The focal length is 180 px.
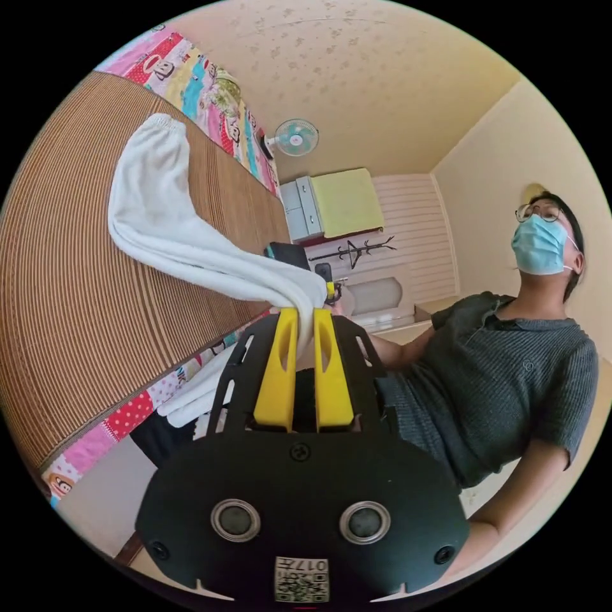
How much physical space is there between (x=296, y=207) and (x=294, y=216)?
122mm

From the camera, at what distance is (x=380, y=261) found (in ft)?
8.213

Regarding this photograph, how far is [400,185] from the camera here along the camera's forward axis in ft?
7.054

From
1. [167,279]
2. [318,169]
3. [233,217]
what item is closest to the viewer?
[167,279]

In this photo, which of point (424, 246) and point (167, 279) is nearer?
point (167, 279)

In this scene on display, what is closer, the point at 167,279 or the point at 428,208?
the point at 167,279

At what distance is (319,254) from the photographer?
2.583m

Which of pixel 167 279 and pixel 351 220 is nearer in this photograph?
pixel 167 279

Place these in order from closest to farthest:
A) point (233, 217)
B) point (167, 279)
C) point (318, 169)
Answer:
point (167, 279) → point (233, 217) → point (318, 169)

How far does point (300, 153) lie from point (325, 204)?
106.6 cm

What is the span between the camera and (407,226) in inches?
90.61

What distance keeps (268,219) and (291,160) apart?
134.8 cm

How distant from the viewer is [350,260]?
100.82 inches

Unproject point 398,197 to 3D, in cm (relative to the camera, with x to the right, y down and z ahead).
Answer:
(136.7, -172.8, 219.9)

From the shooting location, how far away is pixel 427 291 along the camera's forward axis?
2.526m

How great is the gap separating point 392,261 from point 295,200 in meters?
1.644

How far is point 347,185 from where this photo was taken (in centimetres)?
202.9

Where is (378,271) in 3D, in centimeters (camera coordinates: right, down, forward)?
(106.1, -59.2, 255.5)

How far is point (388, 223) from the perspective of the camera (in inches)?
91.59

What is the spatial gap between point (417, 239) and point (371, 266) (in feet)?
2.891

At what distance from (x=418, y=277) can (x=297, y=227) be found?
1981mm

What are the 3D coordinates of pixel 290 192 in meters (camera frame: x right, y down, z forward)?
(-0.241, -1.540, 2.022)

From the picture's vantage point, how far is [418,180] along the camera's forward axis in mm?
2076
